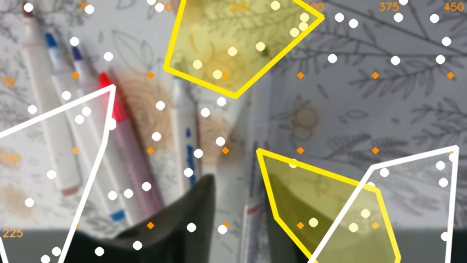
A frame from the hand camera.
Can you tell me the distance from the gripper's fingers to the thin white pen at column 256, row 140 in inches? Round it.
1 inch.
